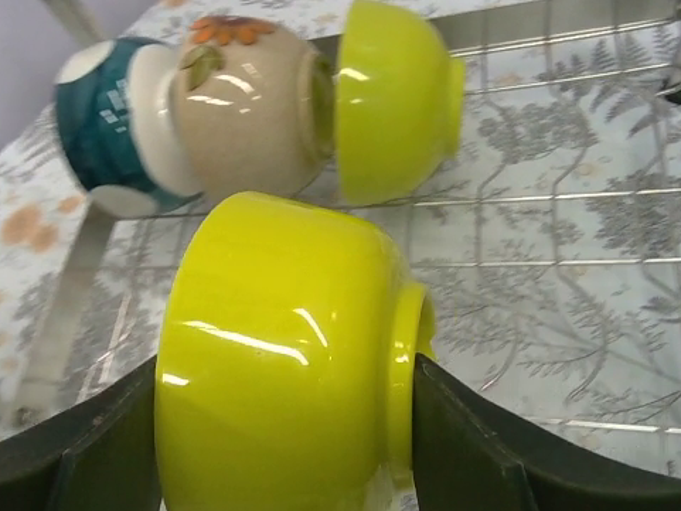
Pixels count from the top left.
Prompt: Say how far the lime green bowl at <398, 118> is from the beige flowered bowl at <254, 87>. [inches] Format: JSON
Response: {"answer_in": 3.0}

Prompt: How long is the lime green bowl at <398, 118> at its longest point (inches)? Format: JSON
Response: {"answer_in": 3.7}

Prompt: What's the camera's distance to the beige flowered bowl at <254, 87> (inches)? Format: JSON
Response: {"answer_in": 11.2}

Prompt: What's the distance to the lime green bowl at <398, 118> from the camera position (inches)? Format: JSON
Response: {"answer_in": 10.6}

